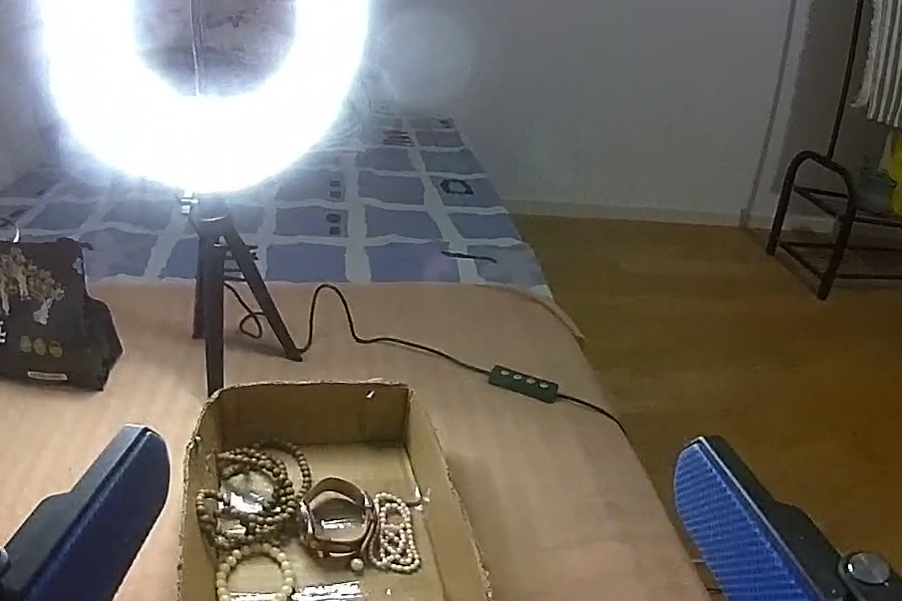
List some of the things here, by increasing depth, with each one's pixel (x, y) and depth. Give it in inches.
- silver bangle: [323, 545]; 14.9 in
- wooden bead bracelet: [228, 527]; 15.6 in
- white bead bracelet: [391, 545]; 15.7 in

